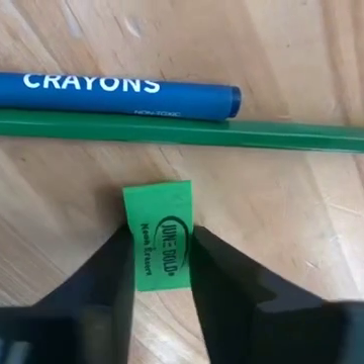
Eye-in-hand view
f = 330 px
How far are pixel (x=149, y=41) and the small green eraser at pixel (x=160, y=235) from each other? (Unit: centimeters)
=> 5.2 centimeters
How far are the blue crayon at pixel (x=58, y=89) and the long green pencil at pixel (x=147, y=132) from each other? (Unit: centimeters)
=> 2.3 centimeters
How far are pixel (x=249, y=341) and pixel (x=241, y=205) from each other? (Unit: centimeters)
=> 4.4 centimeters
